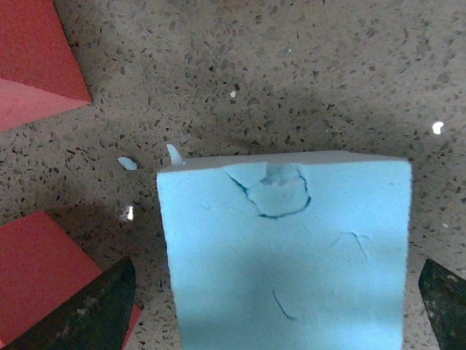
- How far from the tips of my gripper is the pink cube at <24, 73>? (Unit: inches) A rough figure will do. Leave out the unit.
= 3
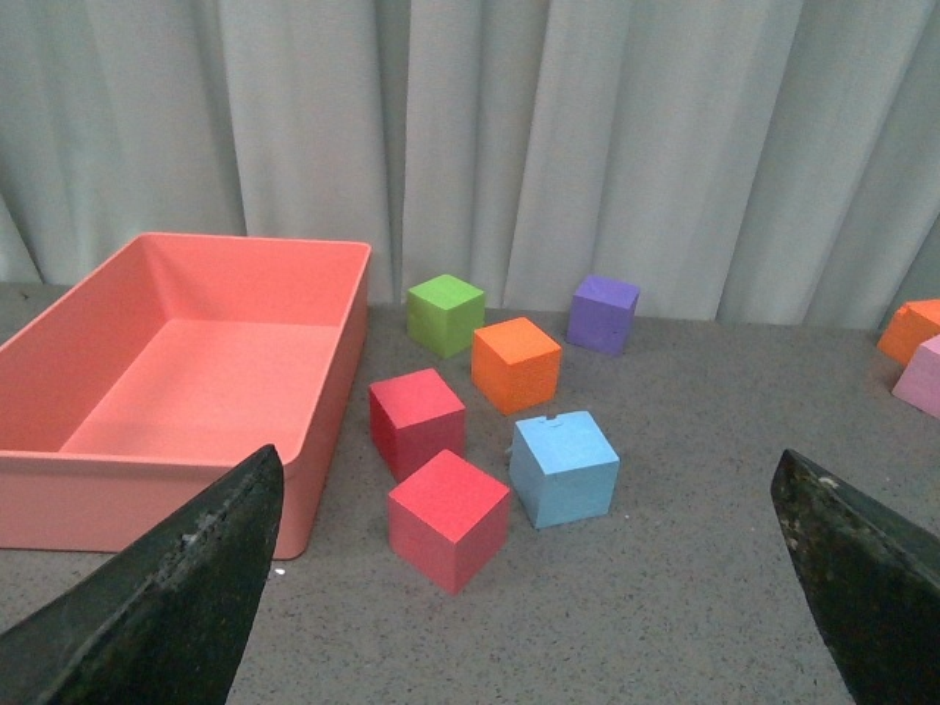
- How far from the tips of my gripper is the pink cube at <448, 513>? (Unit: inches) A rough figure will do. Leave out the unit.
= 11
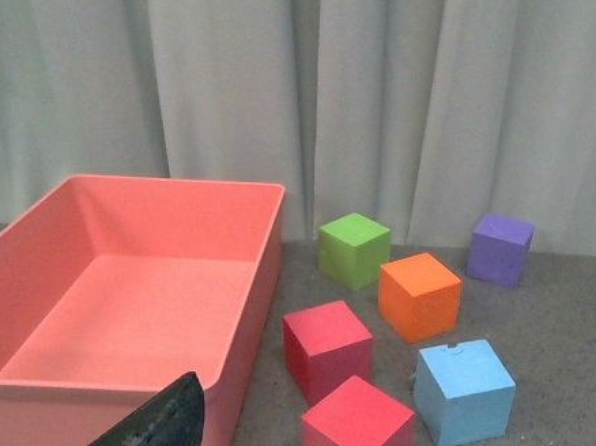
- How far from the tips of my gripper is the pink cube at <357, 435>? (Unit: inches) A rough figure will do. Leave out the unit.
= 11
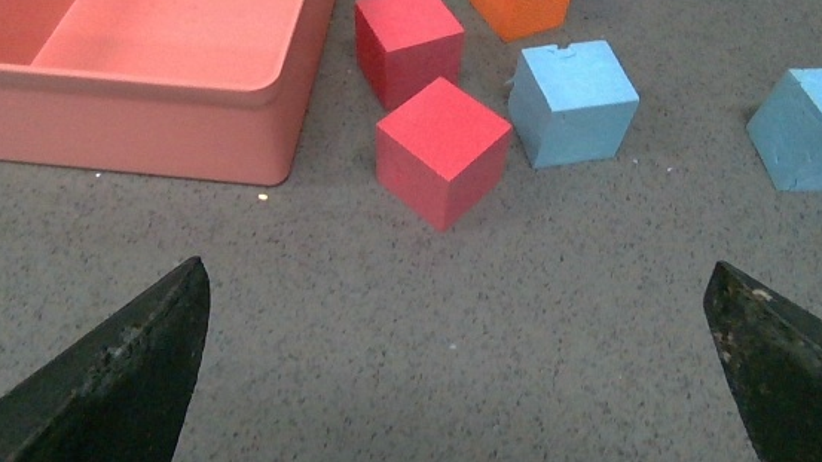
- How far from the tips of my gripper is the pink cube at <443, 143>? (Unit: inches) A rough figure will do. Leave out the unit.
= 10
